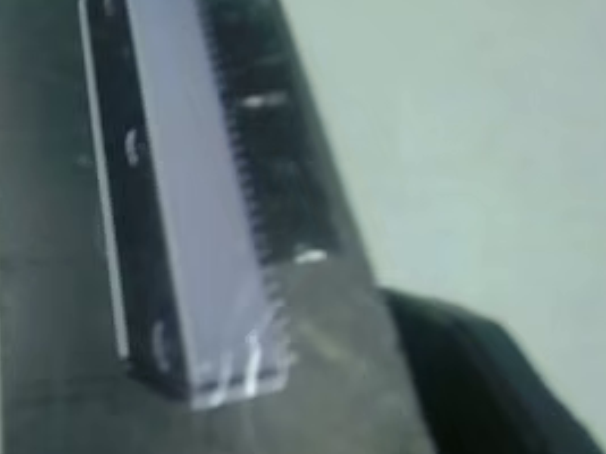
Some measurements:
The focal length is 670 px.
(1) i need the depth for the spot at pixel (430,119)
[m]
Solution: Roughly 0.170 meters.
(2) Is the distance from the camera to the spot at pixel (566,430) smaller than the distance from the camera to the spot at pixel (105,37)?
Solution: Yes
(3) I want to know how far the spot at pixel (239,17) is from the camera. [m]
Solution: 0.127 meters or so.
